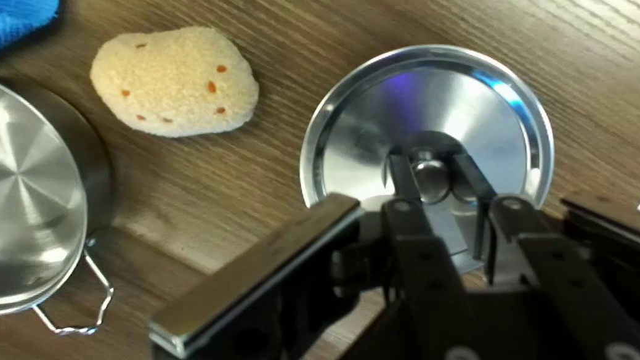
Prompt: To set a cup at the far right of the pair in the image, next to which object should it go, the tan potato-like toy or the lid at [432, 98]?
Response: The lid.

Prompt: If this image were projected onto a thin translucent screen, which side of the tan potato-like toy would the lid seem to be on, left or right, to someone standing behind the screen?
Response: Left.

